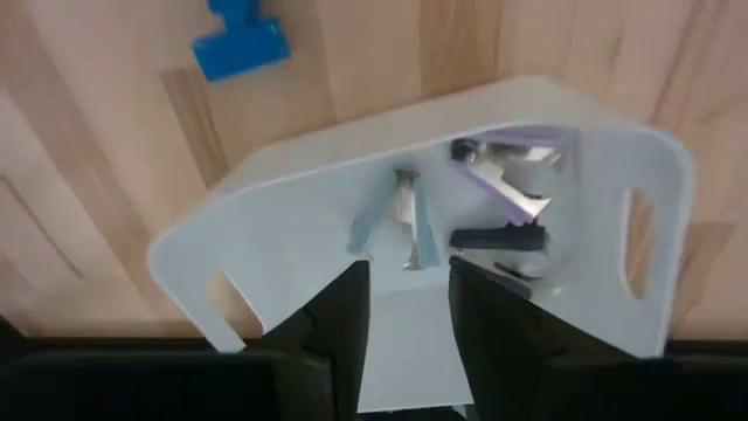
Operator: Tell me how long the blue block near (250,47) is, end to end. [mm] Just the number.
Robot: 37
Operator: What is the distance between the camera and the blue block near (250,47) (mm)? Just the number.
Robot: 162
